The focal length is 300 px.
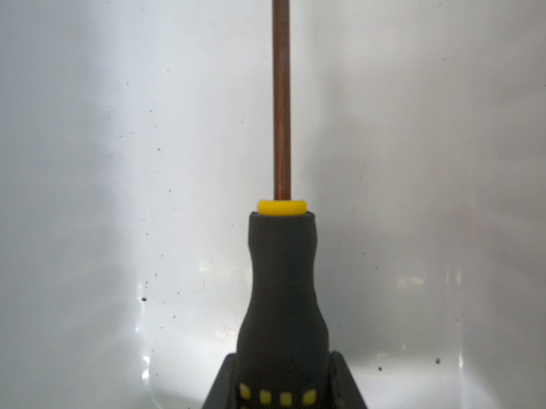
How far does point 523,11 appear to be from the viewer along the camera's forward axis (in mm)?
84

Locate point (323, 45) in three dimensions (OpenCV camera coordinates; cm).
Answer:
(1.8, -5.3, 10.4)

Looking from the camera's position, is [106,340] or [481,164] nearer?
[481,164]

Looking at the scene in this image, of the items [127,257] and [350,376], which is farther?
[127,257]

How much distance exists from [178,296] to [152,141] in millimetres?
60

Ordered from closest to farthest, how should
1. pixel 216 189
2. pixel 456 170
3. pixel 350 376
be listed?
pixel 350 376, pixel 456 170, pixel 216 189

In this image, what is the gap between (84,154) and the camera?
0.372ft

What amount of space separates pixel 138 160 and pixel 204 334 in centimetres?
7.2

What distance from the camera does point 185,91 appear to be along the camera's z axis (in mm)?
115

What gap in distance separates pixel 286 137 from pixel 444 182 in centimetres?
5.8

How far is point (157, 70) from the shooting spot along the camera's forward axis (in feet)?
0.383

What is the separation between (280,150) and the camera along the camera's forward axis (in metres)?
0.086

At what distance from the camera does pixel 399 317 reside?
11.0 cm

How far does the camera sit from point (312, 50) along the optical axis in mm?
105

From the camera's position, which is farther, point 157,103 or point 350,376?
point 157,103

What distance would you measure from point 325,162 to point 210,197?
0.151ft

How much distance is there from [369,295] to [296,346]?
1.88 inches

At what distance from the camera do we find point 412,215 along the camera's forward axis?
4.07 inches

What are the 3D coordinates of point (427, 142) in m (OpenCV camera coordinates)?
(0.054, -0.020, 0.099)

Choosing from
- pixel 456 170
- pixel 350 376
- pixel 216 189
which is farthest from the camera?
pixel 216 189

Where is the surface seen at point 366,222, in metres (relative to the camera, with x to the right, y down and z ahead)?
(0.035, 0.006, 0.108)

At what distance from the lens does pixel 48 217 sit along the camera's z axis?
0.336ft

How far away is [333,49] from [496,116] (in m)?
0.058
